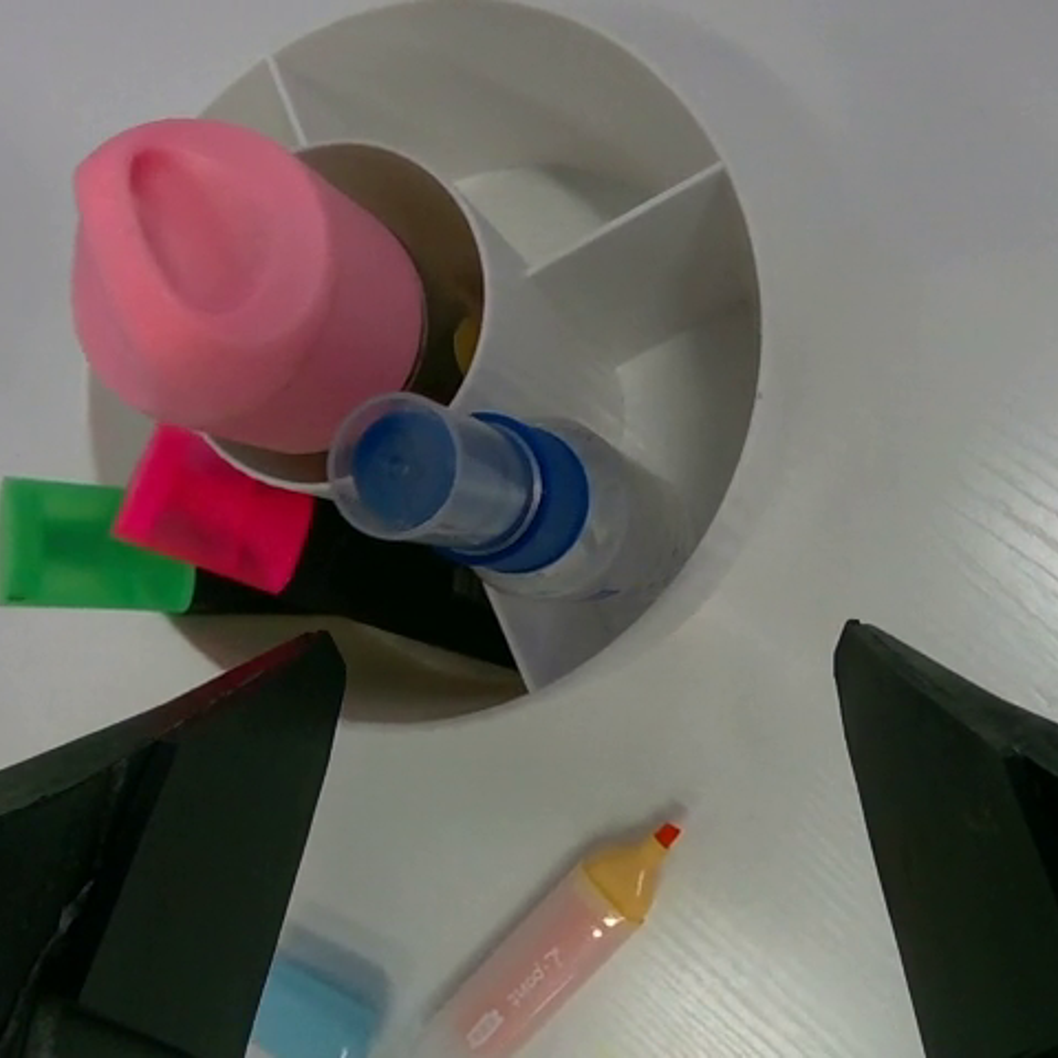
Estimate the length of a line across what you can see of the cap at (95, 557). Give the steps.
Actual span ≈ 2.4 cm
Endpoints: (93, 606), (98, 485)
Apparent span = √((98 − 93)² + (606 − 485)²) = 121 px
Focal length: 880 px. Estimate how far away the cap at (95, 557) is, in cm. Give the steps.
Depth = focal length × actual span ÷ apparent span = 880 × 2.4 ÷ 121 = 17.5 cm
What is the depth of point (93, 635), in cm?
29.2
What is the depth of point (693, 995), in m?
0.238
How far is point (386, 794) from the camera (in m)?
0.263
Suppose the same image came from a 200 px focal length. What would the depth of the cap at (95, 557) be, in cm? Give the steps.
Depth = focal length × actual span ÷ apparent span = 200 × 2.4 ÷ 121 = 4.0 cm
